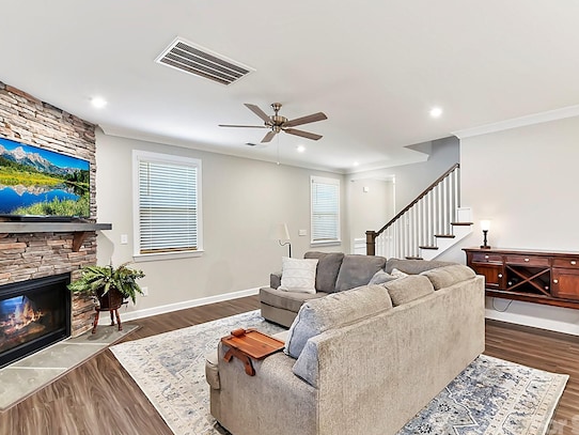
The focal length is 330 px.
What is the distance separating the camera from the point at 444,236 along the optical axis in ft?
15.8

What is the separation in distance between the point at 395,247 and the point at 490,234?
5.10 feet

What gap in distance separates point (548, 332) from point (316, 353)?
392cm

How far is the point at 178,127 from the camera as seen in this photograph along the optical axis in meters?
4.48

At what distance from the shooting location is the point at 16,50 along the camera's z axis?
2.59 metres

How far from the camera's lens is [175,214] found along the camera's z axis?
5255 mm

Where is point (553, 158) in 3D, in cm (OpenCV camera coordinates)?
(329, -73, 396)

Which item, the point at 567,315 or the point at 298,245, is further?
the point at 298,245

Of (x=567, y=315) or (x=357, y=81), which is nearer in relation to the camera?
(x=357, y=81)

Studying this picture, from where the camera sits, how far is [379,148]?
19.0 feet

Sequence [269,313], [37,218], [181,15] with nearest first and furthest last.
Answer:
[181,15] < [37,218] < [269,313]

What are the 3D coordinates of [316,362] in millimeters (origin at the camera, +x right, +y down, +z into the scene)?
(131, 688, 1530)

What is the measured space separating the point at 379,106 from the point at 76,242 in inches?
157

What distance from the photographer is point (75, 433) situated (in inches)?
86.9

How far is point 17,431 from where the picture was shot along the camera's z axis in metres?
2.24

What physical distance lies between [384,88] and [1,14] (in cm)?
297

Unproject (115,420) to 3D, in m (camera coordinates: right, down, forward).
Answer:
(-1.23, 1.44, 2.33)

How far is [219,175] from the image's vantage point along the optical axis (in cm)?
576

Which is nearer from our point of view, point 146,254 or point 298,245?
point 146,254

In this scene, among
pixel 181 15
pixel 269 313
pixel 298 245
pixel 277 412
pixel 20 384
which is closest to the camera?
pixel 277 412

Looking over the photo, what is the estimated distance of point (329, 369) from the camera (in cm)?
157

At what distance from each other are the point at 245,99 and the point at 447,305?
2772mm

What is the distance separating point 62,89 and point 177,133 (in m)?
1.56
